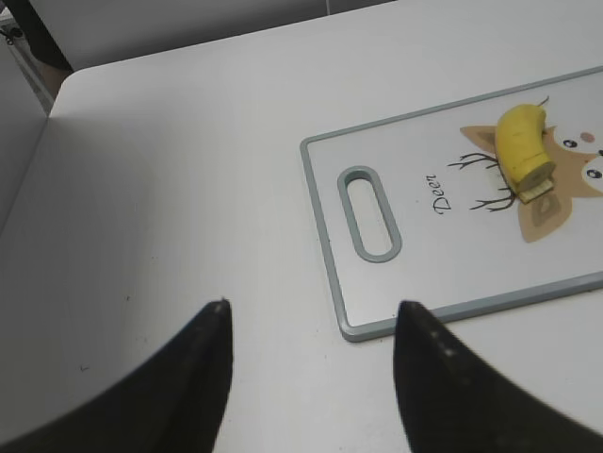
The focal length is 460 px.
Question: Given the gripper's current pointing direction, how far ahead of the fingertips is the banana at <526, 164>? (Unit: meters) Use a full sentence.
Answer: Along the gripper's pointing direction, the banana at <526, 164> lies ahead of the fingertips by 0.268 meters.

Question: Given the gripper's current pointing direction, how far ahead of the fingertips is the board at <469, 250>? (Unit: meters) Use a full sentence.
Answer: Along the gripper's pointing direction, the board at <469, 250> lies ahead of the fingertips by 0.234 meters.

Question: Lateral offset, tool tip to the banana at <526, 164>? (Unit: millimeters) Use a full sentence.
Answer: The lateral shift required before the jaws line up with the banana at <526, 164> is 177 millimeters to the right.

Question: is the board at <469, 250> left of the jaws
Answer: No

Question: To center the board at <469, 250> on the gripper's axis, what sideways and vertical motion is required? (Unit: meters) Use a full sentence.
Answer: The sideways and vertical offset from the gripper's axis to the board at <469, 250> is 0.128 meters to the right and 0.084 meters down.

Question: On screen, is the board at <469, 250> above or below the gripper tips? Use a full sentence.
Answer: In the picture, the board at <469, 250> is above the gripper tips.

